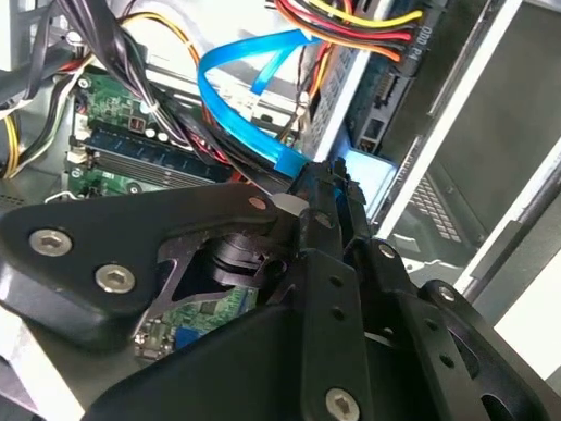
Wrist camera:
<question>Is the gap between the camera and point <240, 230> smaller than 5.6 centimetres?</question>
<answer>no</answer>
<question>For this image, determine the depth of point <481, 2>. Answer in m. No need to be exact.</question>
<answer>roughly 0.14 metres</answer>
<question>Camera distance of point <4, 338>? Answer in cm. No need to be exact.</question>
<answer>roughly 7 centimetres</answer>
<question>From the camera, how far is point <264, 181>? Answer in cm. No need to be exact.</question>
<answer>roughly 25 centimetres</answer>
